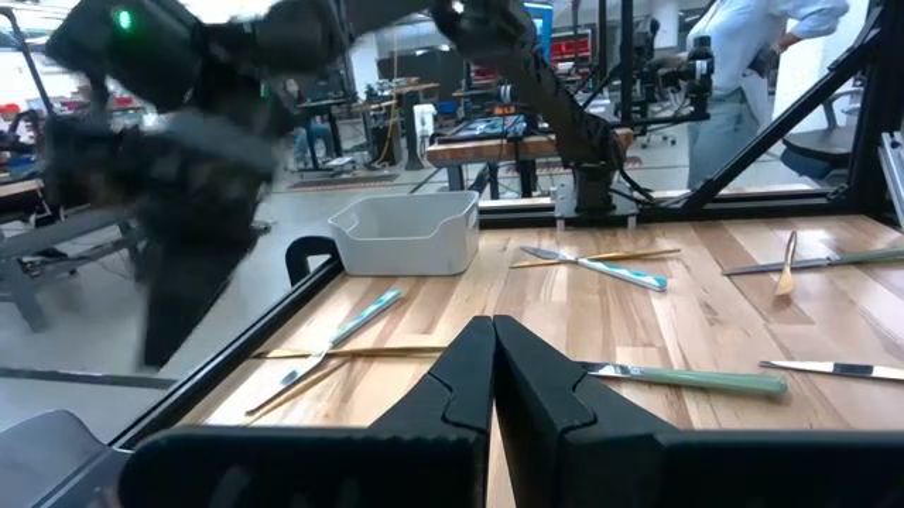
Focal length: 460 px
Relative to where the jaws point in the wrist view, the pale green utensil handle seen at (749, 383) is 5.7 inches down.
Aligning the TCP with the pale green utensil handle seen at (749, 383) requires a shift to the right.
